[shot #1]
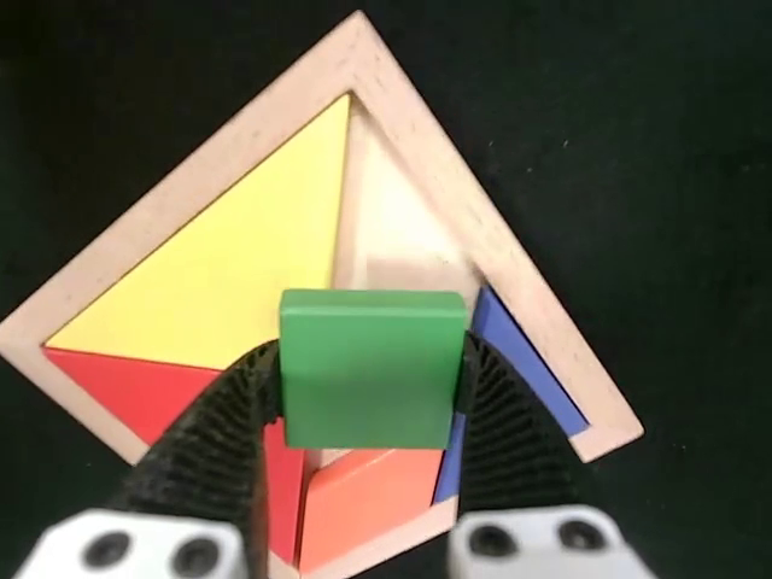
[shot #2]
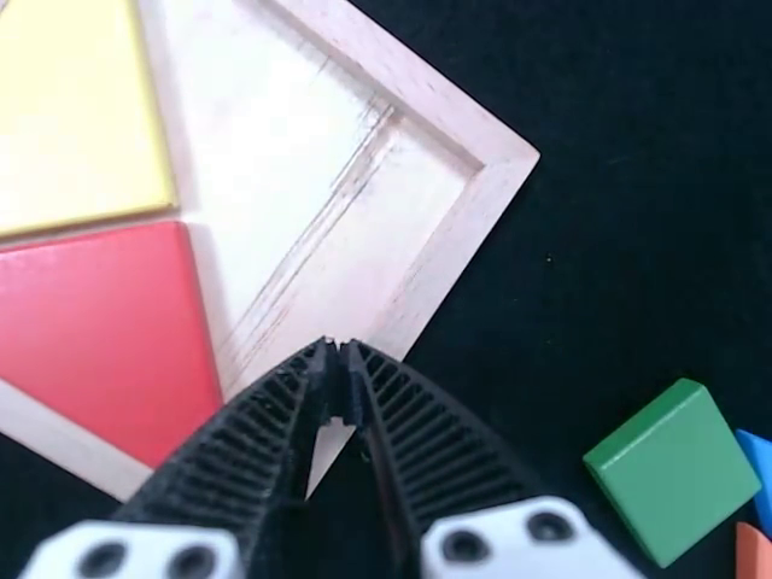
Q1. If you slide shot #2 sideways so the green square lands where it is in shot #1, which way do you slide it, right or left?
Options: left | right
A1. left

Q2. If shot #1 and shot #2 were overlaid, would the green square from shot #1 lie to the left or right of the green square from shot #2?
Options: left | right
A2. left

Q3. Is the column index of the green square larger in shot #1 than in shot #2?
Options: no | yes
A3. no

